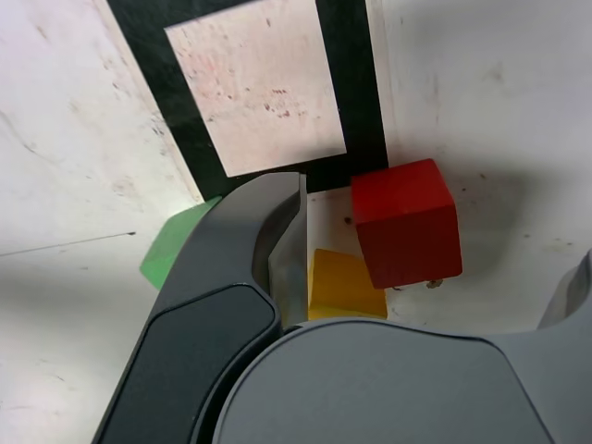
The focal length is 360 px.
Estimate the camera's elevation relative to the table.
~153mm
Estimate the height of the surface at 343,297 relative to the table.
~30mm
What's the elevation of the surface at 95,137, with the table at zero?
~0mm
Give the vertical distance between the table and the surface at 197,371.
~121mm
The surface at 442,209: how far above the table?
~42mm
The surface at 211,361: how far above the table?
~119mm
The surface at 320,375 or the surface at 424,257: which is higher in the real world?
The surface at 320,375
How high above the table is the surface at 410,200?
~34mm
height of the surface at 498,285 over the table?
~0mm
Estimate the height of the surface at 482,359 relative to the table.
~120mm
